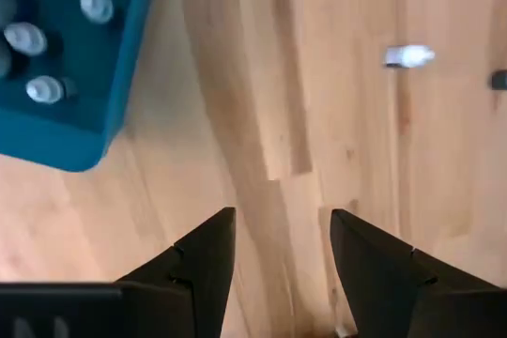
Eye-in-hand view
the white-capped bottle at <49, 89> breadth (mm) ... 20
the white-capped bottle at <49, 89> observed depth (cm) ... 20.6
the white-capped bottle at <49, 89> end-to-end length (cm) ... 3.4
